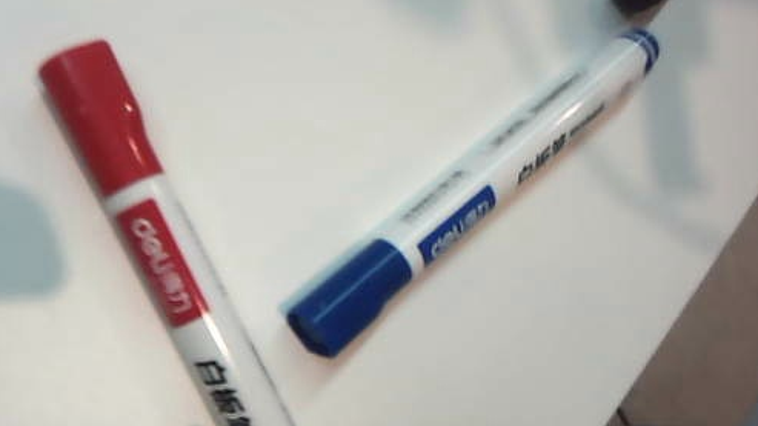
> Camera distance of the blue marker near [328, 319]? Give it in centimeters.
16.7 centimeters
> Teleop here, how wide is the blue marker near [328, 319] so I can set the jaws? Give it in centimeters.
1.6 centimeters
